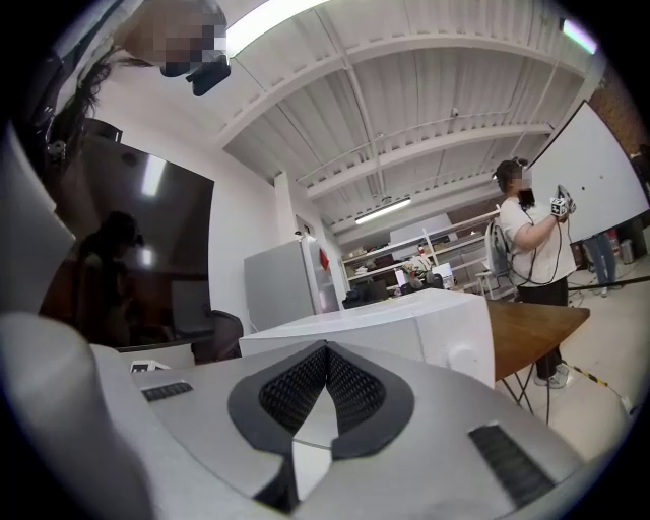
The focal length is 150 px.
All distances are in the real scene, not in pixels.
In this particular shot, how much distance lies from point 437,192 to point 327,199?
265.1cm

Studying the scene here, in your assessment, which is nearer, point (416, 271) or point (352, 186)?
point (416, 271)

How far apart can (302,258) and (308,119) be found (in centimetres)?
160.4

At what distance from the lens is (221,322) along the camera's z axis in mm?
628

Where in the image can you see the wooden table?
(534,318)

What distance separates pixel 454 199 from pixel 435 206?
0.582 meters

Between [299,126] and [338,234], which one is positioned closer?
[299,126]

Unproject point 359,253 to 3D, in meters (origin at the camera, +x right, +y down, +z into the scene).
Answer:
(0.717, -0.169, 3.387)

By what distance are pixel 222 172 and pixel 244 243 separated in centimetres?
75.1

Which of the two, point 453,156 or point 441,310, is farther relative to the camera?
point 453,156

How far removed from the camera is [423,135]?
1.680m

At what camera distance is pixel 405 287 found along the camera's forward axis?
69.81 inches

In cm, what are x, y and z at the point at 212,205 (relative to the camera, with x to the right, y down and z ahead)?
(-91.3, -44.2, 102.0)

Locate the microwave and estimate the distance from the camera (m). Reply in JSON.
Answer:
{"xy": [405, 320], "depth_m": 0.180}

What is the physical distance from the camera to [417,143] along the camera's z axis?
180.2 cm

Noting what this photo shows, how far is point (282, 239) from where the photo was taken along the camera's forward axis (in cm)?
175.2

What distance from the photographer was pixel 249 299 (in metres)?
1.035

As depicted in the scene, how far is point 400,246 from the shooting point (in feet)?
10.596

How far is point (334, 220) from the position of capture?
377.8cm

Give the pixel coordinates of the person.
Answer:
(534, 244)
